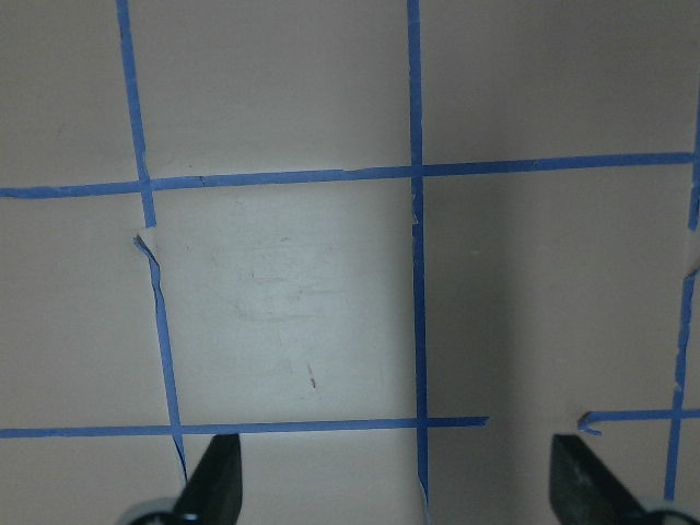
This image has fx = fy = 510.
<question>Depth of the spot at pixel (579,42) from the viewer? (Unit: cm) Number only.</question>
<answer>41.7</answer>
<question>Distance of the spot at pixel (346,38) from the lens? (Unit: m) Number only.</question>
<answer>0.421</answer>
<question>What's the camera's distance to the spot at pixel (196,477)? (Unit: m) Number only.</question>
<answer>0.120</answer>
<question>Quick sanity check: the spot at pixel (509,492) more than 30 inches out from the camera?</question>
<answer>No</answer>
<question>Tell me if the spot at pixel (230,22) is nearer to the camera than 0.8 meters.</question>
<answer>Yes</answer>
